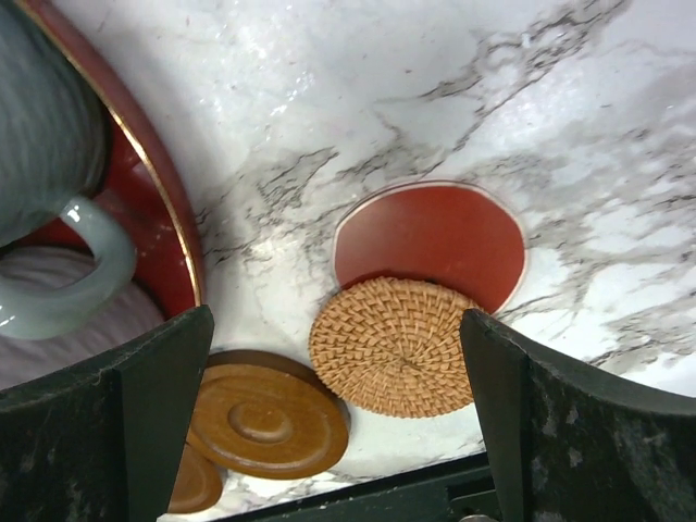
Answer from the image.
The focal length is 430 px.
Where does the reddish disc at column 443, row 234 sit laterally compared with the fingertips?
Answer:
It comes to 0.05 m to the right.
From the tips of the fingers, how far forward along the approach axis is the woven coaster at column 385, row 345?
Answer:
0.03 m ahead.
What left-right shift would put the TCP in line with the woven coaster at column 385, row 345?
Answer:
0.02 m to the right, roughly.
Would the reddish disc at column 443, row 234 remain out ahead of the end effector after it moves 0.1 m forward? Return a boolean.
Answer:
False
